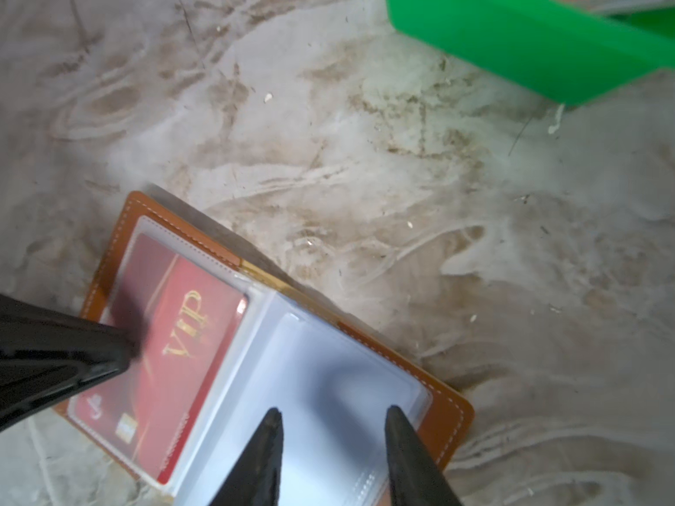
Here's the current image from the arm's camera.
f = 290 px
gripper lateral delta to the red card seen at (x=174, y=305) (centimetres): 7 to the left
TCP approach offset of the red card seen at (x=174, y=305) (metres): 0.04
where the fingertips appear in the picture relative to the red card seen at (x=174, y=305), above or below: below
